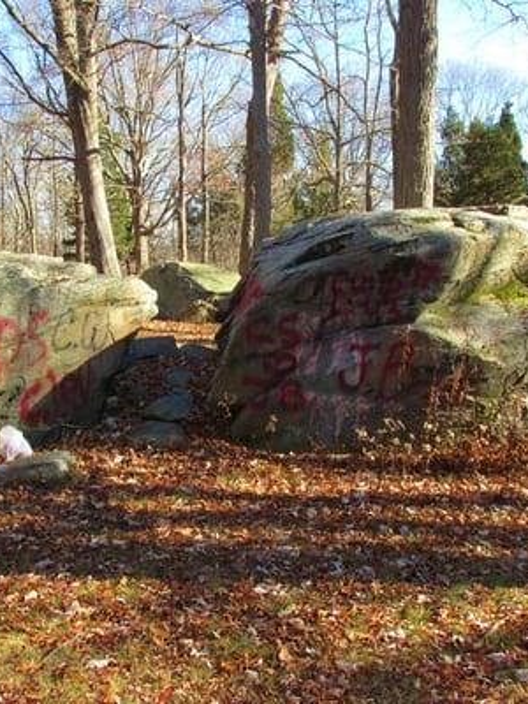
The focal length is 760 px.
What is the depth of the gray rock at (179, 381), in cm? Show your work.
Edges: (164, 380), (193, 380)
True size ≈ 30.3 cm
Size in the image = 193 - 164 = 29 px
Depth = focal length * true size / size in the image = 760 * 30.3 / 29 = 794.1 cm
